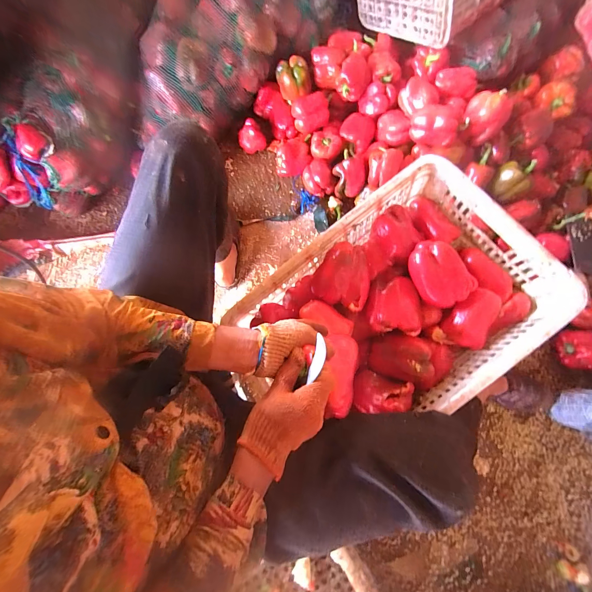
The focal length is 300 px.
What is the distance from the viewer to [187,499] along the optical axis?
32.4 cm

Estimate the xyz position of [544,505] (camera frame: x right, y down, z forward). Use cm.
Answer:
(58.8, 49.5, 72.0)

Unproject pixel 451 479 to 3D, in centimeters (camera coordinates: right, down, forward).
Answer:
(20.7, 24.4, 40.4)

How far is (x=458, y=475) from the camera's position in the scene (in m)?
0.410

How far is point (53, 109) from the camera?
0.747 metres

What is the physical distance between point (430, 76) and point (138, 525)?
1.137m

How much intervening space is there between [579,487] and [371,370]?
0.638 metres

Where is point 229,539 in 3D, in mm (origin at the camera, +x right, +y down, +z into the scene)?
(-69, 254, 316)

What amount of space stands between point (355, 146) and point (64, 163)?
2.506ft

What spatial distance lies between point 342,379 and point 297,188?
0.670 metres

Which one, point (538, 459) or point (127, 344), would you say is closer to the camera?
point (127, 344)

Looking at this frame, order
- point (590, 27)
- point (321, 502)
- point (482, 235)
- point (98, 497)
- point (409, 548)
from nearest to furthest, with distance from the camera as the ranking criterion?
1. point (98, 497)
2. point (321, 502)
3. point (482, 235)
4. point (409, 548)
5. point (590, 27)

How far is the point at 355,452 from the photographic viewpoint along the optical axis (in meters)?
0.414

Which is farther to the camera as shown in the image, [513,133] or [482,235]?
[513,133]

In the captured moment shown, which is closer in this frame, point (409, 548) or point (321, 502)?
point (321, 502)

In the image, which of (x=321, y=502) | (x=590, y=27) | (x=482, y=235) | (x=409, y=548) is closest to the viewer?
(x=321, y=502)

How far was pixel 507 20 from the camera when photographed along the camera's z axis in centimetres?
82.5

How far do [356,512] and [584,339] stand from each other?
2.472ft

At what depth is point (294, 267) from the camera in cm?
54.9

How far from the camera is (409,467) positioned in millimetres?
404

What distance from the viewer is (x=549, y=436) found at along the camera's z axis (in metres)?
0.761

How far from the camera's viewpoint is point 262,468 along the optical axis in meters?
0.350

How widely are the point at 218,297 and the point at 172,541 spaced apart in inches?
23.50
